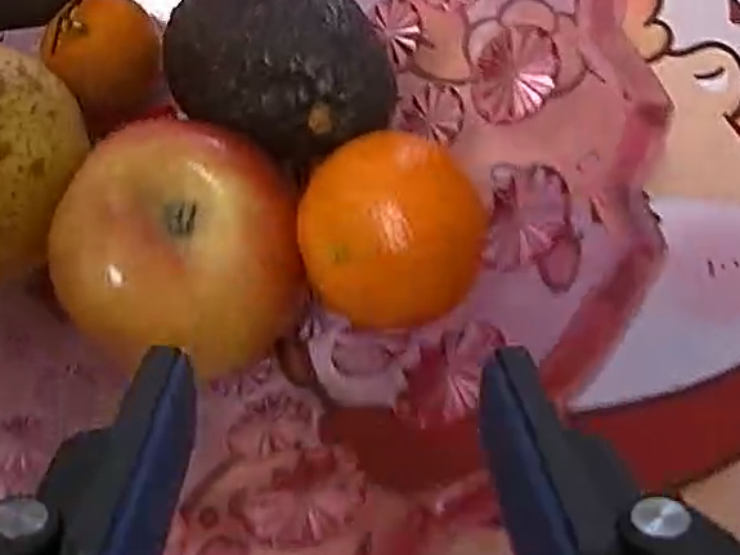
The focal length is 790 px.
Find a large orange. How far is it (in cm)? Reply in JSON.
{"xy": [393, 229], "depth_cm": 16.8}
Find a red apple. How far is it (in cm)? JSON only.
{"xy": [174, 242], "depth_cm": 17.7}
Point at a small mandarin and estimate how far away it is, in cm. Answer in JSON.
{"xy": [103, 56], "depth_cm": 23.3}
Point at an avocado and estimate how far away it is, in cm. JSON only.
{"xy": [277, 56], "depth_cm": 19.4}
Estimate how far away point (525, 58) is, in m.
0.207
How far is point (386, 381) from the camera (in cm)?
18.4
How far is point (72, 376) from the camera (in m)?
0.209
